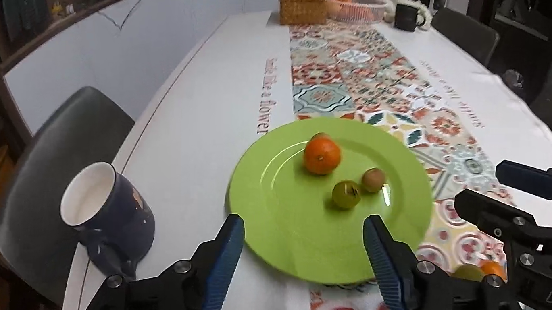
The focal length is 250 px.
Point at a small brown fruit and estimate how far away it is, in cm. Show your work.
Pixel: (373, 180)
Opposite edges: (365, 190), (381, 169)
Span in the image = √((381 - 365)² + (190 - 169)²) = 26 px
Real span ≈ 2.8 cm
Depth = focal length × real span / span in the image = 250 × 2.8 / 26 = 26.9 cm
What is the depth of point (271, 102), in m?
0.402
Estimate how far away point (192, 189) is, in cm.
27.6
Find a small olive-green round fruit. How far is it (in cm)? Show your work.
Pixel: (346, 194)
Opposite edges: (342, 180), (348, 209)
Span in the image = √((348 - 342)² + (209 - 180)²) = 30 px
Real span ≈ 3.0 cm
Depth = focal length × real span / span in the image = 250 × 3.0 / 30 = 25.0 cm
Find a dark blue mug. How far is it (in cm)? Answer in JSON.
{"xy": [109, 205], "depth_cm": 16.1}
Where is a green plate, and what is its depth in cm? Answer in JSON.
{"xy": [274, 229], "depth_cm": 22.6}
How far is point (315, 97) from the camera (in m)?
0.411
